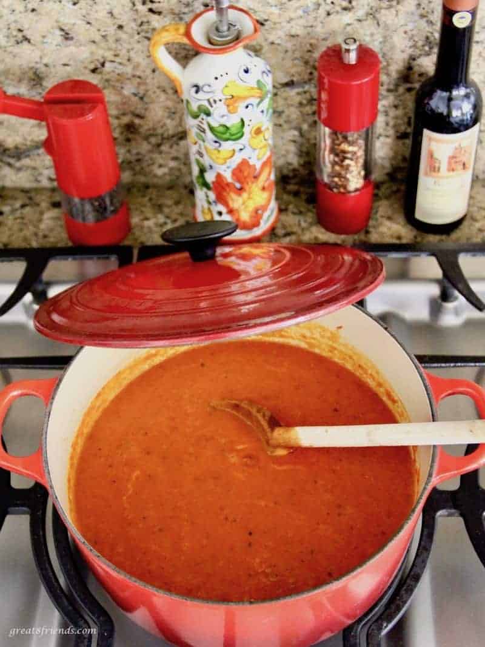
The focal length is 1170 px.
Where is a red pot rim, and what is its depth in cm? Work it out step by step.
Pixel: (265, 602)
Endpoints: (68, 528), (430, 486)
Apparent span = sqrt((430 - 68)^2 + (528 - 486)^2) = 364 px
Actual span: about 25.9 cm
Distance = focal length * actual span / apparent span = 1170 * 25.9 / 364 = 83.2 cm
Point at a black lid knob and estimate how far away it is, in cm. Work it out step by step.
Pixel: (200, 238)
Endpoints: (165, 242), (236, 228)
Apparent span = sqrt((236 - 165)^2 + (242 - 228)^2) = 72 px
Actual span: about 5.6 cm
Distance = focal length * actual span / apparent span = 1170 * 5.6 / 72 = 91.0 cm
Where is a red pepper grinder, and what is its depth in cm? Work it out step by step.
Pixel: (345, 134)
Endpoints: (343, 231), (349, 37)
Apparent span = sqrt((349 - 343)^2 + (231 - 37)^2) = 194 px
Actual span: about 17.6 cm
Distance = focal length * actual span / apparent span = 1170 * 17.6 / 194 = 106.1 cm
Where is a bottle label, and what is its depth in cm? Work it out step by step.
Pixel: (445, 175)
Endpoints: (434, 223), (456, 133)
Apparent span = sqrt((456 - 434)^2 + (223 - 133)^2) = 93 px
Actual span: about 8.5 cm
Distance = focal length * actual span / apparent span = 1170 * 8.5 / 93 = 106.9 cm
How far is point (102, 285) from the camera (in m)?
0.91
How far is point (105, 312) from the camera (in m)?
0.87
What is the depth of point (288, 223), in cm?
116.2
